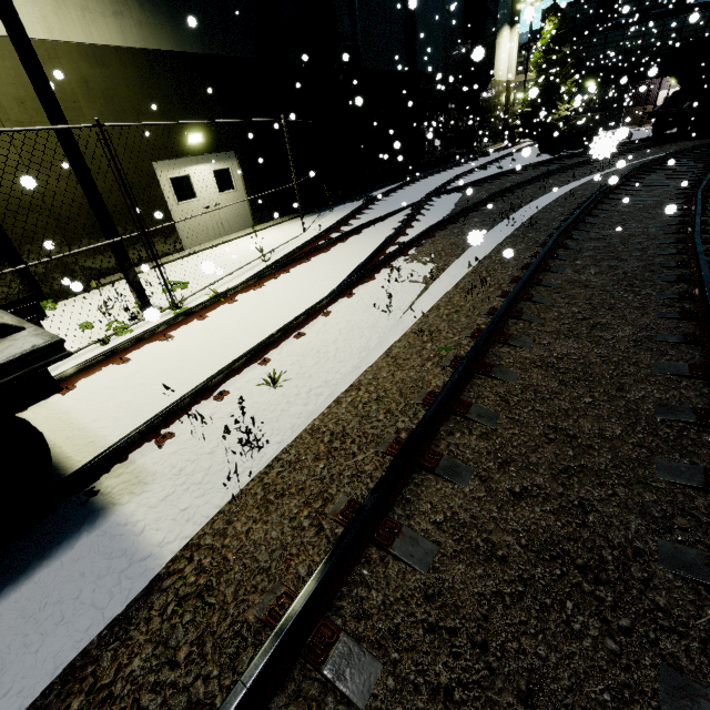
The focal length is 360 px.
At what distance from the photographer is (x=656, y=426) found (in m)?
2.95

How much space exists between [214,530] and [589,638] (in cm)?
247

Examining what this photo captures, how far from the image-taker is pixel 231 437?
137 inches

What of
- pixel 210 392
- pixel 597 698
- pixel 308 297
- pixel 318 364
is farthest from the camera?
pixel 308 297

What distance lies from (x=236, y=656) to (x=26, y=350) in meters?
2.22

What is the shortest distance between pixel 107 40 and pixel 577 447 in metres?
12.8

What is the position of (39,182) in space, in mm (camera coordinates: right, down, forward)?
(-7210, -3941, 8109)

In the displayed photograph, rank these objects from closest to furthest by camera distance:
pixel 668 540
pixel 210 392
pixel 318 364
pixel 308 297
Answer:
pixel 668 540 → pixel 210 392 → pixel 318 364 → pixel 308 297

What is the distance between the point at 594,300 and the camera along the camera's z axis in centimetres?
496

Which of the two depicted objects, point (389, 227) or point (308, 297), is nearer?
point (308, 297)

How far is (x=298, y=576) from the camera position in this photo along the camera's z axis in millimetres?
2264

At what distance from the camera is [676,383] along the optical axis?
11.0 feet

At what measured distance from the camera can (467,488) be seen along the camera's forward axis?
8.77 feet

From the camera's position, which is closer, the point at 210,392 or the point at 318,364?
the point at 210,392

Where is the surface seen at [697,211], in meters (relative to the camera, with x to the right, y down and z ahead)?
(6.86, -2.88, 7.12)

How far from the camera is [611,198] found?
32.3 ft

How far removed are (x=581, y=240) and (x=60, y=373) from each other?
30.0 ft

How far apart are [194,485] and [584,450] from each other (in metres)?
3.24

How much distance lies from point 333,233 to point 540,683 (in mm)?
9806

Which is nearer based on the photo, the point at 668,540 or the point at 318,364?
the point at 668,540

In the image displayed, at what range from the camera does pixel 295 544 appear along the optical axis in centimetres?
246

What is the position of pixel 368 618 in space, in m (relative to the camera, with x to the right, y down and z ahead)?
(0.08, 1.51, 2.03)

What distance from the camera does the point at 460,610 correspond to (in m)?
2.02
